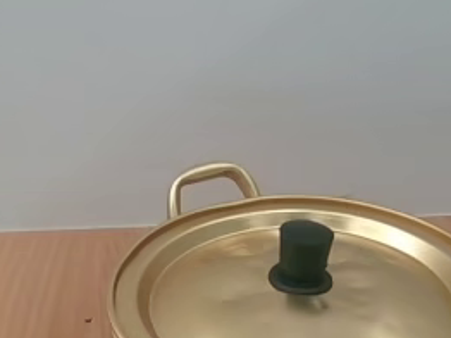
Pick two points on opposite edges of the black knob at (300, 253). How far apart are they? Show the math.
Physical span ≈ 3.2 cm
Endpoints: (299, 296), (302, 220)
Span in the image = sqrt((302 - 299)^2 + (296 - 220)^2) = 76 px
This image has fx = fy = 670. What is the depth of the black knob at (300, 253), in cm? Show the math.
Depth = focal length * physical span / span in the image = 670 * 3.2 / 76 = 28.2 cm
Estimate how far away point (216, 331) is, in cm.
26.9
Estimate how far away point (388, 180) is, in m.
0.491
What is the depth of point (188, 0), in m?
0.422
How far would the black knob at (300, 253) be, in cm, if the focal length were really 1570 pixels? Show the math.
Depth = focal length * physical span / span in the image = 1570 * 3.2 / 76 = 66.1 cm
